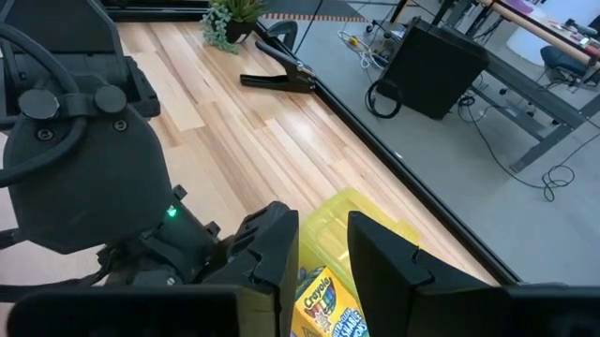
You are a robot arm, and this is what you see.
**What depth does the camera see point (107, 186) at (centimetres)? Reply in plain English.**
Relative to the camera, point (107, 186) sits at a depth of 13.3 centimetres.

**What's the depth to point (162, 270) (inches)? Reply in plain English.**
Relative to the camera, point (162, 270) sits at a depth of 5.9 inches.

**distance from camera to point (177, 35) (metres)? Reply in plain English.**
From where the picture was taken, point (177, 35) is about 0.605 metres away.

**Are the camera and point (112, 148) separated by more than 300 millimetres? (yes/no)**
No.

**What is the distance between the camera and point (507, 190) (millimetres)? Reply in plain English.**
From the lens, point (507, 190) is about 2204 millimetres away.

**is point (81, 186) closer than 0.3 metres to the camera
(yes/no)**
Yes.

